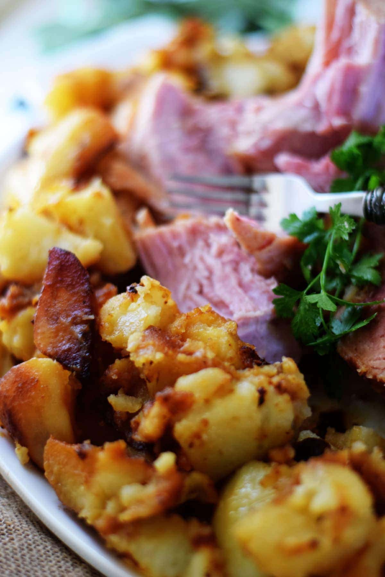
the crispy browned crust at [65, 313] measured width (inches):
0.8
breadth of the metal fork tine at [217, 180] (inches):
0.2
the metal fork tine at [217, 180]/the roasted potato at [229, 415] farther from lens:
metal fork tine
line length the crispy browned crust at [65, 313] to the pink ham slice at [217, 279] (inches):
2.7
width across the pink ham slice at [217, 279] (inches):
1.7
the crispy browned crust at [65, 313] vs the pink ham slice at [217, 279] closest:
crispy browned crust
